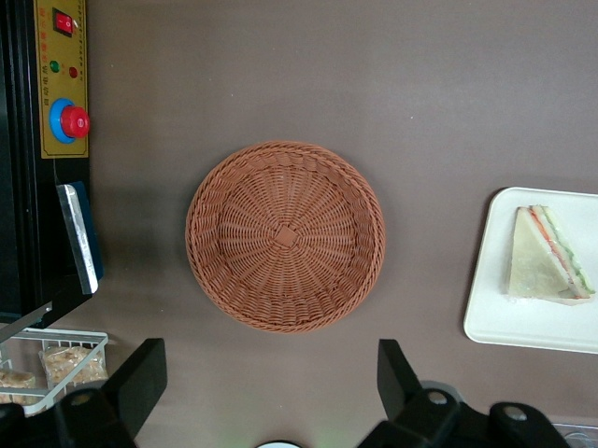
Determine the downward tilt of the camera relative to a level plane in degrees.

76

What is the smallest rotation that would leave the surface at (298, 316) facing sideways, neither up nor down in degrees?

37

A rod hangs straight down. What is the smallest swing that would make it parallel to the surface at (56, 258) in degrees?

5

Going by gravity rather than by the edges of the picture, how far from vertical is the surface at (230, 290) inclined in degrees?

36

